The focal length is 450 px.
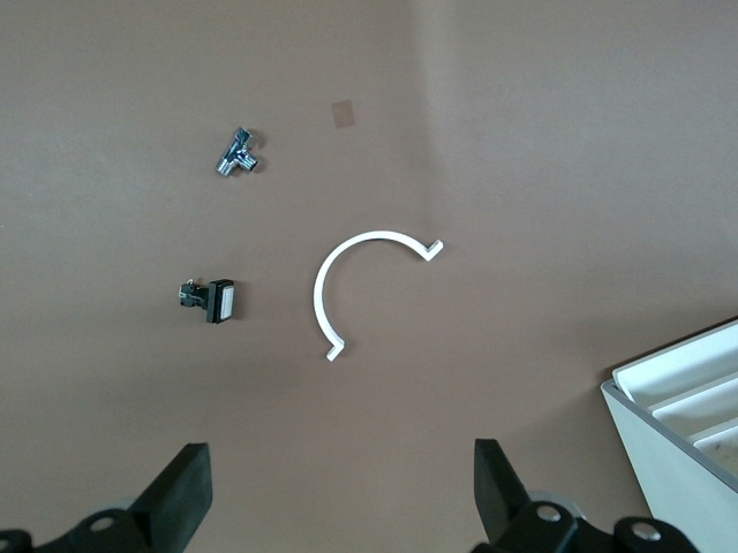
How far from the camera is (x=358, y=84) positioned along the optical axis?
52.2cm

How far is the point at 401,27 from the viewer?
1.679 feet

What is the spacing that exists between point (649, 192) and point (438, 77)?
29.1 cm

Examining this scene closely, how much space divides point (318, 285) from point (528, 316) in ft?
0.874

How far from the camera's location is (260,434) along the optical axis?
1.944 ft

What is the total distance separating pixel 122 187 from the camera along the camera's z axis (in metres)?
0.543

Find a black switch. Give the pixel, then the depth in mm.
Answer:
(213, 300), 530 mm

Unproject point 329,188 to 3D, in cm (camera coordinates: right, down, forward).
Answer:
(-5.2, -11.3, 54.1)

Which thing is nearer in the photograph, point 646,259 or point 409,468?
point 646,259

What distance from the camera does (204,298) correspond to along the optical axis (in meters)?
0.545

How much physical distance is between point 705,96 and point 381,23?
389mm

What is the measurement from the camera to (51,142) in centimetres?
53.5

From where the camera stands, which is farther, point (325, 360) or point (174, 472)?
point (325, 360)

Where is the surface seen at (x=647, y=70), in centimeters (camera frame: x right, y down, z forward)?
(32.1, -24.6, 51.7)

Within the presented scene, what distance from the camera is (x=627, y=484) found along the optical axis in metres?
0.600

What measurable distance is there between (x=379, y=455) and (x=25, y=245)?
52.6 centimetres

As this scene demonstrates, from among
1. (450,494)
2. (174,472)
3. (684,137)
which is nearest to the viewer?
(174,472)

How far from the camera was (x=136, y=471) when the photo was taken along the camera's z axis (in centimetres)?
60.2
